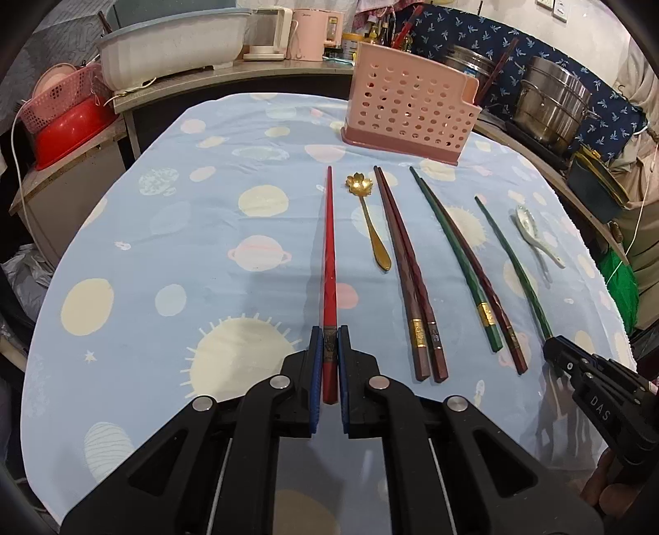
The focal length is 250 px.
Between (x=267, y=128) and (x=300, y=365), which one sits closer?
(x=300, y=365)

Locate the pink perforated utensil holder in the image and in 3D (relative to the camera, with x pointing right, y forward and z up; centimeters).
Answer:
(410,108), at (10.4, 26.9, 20.4)

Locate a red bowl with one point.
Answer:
[70, 131]

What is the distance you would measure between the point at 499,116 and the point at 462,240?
1264 mm

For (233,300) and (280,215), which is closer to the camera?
(233,300)

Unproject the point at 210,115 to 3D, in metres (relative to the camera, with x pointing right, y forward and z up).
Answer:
(-0.202, 0.338, 0.258)

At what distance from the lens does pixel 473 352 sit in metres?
0.149

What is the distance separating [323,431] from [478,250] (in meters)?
0.210

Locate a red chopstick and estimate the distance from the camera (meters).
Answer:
[328,255], 0.168 meters

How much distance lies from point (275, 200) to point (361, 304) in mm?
123

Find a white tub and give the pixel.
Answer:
(173, 41)

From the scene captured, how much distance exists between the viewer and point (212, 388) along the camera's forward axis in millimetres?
116

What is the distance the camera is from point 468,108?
0.259 m

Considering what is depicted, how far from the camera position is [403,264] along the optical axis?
0.620 feet

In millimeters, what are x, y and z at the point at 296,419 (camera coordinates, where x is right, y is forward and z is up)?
(-9, 61, -42)

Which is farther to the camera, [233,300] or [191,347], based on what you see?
[233,300]

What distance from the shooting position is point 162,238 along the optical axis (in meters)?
0.177

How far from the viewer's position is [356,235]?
0.206 m

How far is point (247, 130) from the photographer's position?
30.8cm

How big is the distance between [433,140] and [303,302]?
300mm

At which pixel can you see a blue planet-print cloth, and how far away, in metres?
[165, 247], 0.171 metres

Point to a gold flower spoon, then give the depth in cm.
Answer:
(368, 222), 21.9 cm

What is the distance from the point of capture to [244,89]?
0.497 meters
